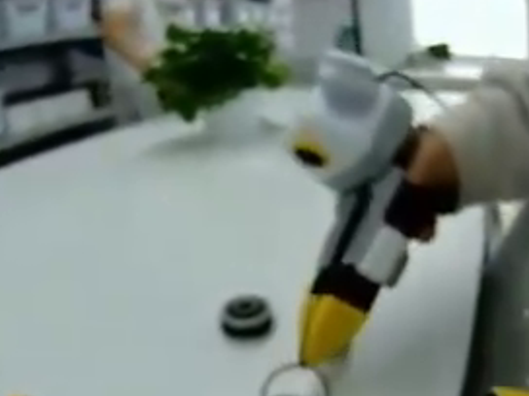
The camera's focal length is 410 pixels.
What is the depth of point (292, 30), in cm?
489.7
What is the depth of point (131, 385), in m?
0.276
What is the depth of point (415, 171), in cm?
24.5
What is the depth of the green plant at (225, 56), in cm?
98.5
